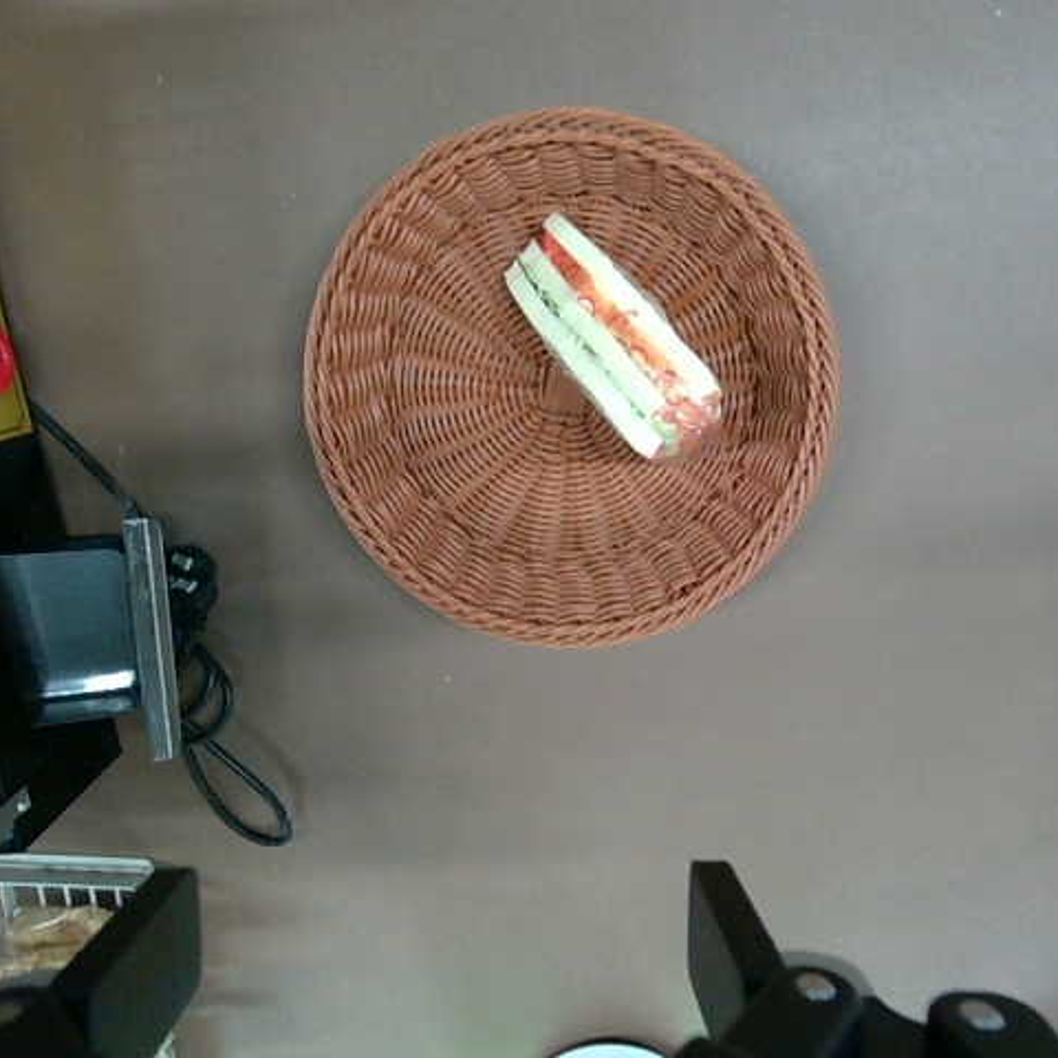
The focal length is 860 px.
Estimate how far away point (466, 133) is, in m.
0.433
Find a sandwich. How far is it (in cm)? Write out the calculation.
Position in the image: (611, 338)
Opposite edges: (571, 373), (651, 304)
Apparent size = √((651 − 571)² + (373 − 304)²) = 106 px
Actual size ≈ 5.1 cm
Distance from the camera = focal length × actual size ÷ apparent size = 860 × 5.1 ÷ 106 = 41.4 cm
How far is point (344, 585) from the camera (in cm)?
56.6
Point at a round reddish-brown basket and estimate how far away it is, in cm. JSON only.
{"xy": [428, 441], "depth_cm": 52.0}
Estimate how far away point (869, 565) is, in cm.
54.9
